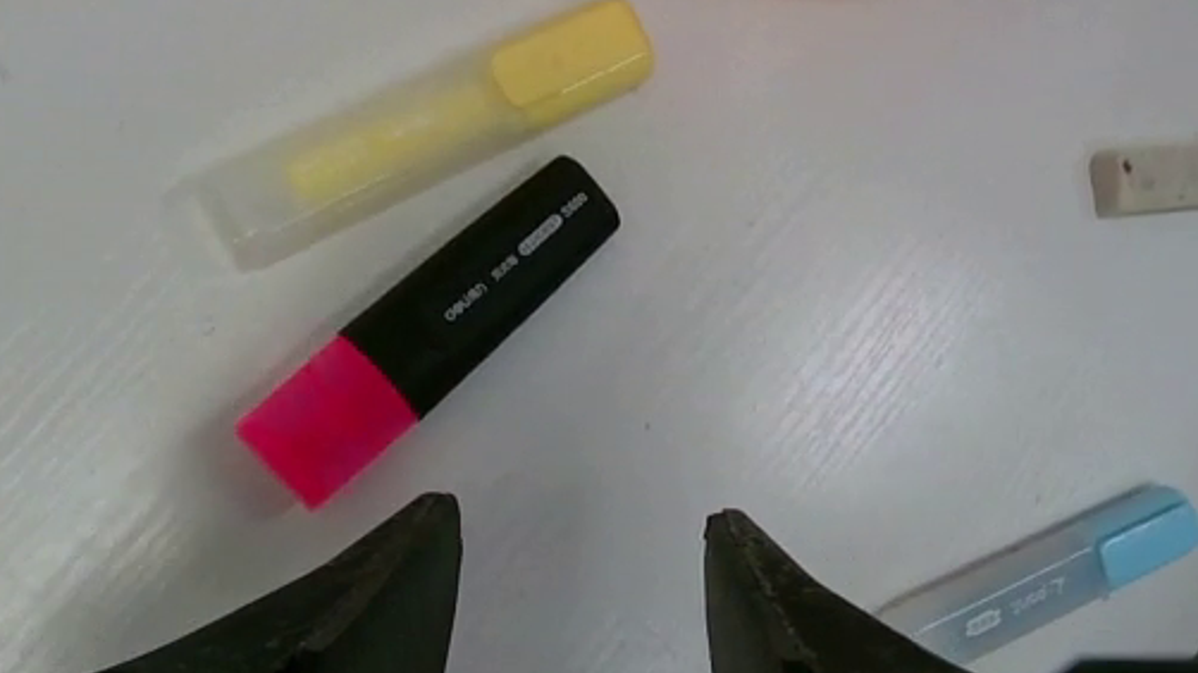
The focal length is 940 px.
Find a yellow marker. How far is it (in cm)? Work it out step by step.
Position in the image: (342, 168)
Edges: (217, 228), (640, 23)
Size in pixels = sqrt((640 - 217)^2 + (228 - 23)^2) = 470 px
Physical size ≈ 11.7 cm
Depth = focal length * physical size / size in pixels = 940 * 11.7 / 470 = 23.4 cm
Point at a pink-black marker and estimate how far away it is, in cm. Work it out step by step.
Position in the image: (390, 366)
Edges: (274, 469), (596, 184)
Size in pixels = sqrt((596 - 274)^2 + (469 - 184)^2) = 430 px
Physical size ≈ 10.4 cm
Depth = focal length * physical size / size in pixels = 940 * 10.4 / 430 = 22.7 cm
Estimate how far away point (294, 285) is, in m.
0.22
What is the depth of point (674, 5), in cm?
25.7
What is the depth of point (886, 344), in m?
0.28
